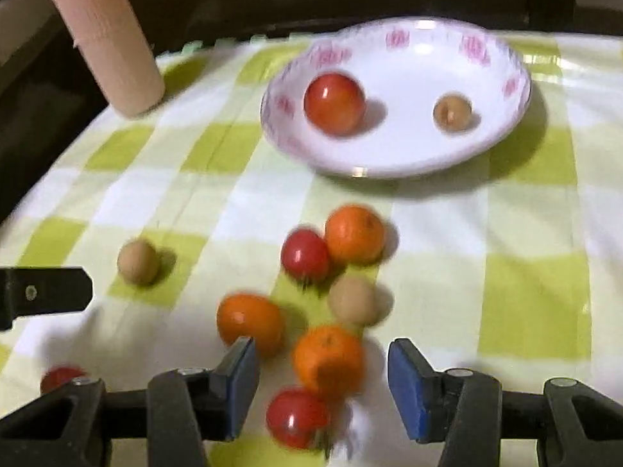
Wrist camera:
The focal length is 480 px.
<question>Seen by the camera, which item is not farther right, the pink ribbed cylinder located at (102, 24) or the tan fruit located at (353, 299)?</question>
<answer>the pink ribbed cylinder</answer>
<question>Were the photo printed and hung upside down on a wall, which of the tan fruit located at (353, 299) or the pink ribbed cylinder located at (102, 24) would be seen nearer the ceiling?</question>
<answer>the tan fruit</answer>
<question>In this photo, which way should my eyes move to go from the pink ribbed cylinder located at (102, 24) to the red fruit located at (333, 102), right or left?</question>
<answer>right</answer>
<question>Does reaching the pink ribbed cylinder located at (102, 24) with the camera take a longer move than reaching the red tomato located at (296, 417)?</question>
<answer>yes</answer>
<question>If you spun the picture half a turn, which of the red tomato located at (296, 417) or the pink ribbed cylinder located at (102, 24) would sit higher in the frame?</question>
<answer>the red tomato</answer>
